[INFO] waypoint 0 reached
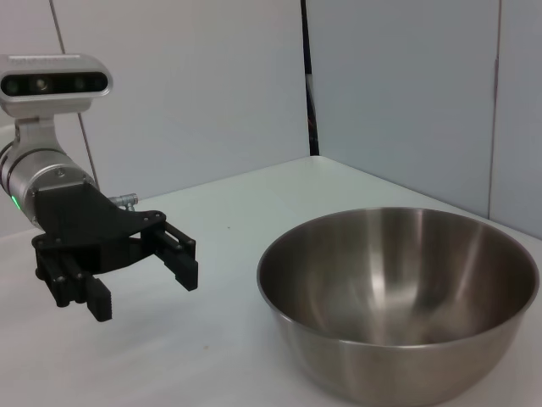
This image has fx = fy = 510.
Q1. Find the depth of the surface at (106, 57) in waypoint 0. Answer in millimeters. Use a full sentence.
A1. The distance from the camera to the surface at (106, 57) in waypoint 0 is 771 millimeters.

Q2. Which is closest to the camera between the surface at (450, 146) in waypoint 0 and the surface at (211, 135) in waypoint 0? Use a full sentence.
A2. Measured from the camera, the closer of the surface at (450, 146) in waypoint 0 and the surface at (211, 135) in waypoint 0 is the surface at (450, 146) in waypoint 0.

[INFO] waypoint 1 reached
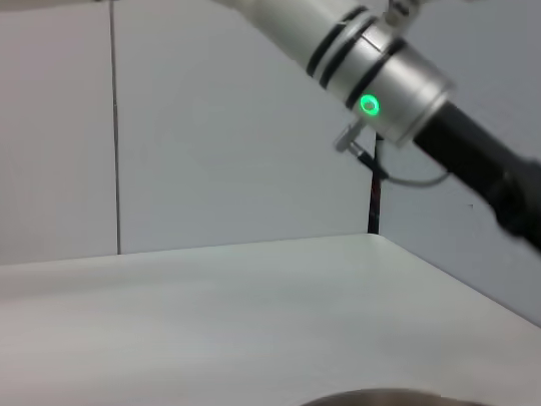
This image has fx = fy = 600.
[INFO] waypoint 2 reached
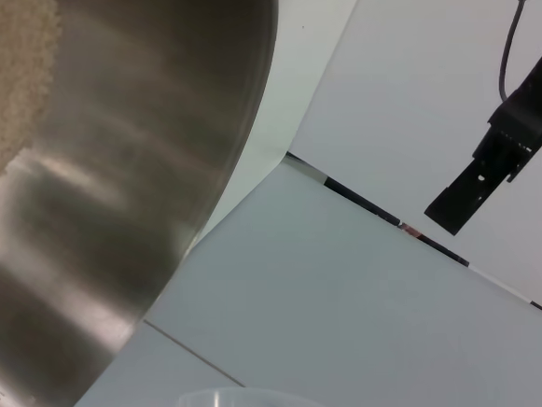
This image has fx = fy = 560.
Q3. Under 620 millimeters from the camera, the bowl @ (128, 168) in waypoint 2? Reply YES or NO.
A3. YES.

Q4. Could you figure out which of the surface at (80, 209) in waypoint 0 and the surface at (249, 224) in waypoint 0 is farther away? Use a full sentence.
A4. Between the surface at (80, 209) in waypoint 0 and the surface at (249, 224) in waypoint 0, the one lying at greater depth is the surface at (249, 224) in waypoint 0.

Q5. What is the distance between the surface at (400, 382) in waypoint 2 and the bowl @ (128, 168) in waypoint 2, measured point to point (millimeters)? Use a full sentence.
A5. The distance from the surface at (400, 382) in waypoint 2 to the bowl @ (128, 168) in waypoint 2 is 480 millimeters.

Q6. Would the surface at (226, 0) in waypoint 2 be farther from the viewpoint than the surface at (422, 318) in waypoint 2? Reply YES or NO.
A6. NO.

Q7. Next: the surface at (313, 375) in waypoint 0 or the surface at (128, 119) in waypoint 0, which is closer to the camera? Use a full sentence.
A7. Comparing the surface at (313, 375) in waypoint 0 and the surface at (128, 119) in waypoint 0, the smaller distance from the camera belongs to the surface at (313, 375) in waypoint 0.

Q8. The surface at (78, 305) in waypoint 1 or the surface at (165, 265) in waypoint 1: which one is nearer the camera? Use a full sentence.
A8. Between the surface at (165, 265) in waypoint 1 and the surface at (78, 305) in waypoint 1, the nearer to the camera turns out to be the surface at (78, 305) in waypoint 1.

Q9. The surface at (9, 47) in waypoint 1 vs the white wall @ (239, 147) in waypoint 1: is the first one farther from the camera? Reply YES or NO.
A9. NO.

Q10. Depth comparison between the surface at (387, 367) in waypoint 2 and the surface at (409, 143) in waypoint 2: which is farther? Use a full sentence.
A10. Of the surface at (387, 367) in waypoint 2 and the surface at (409, 143) in waypoint 2, the one farther from the camera is the surface at (409, 143) in waypoint 2.

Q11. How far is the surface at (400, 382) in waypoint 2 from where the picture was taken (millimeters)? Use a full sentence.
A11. Seen from the camera, the surface at (400, 382) in waypoint 2 lies at a depth of 647 millimeters.

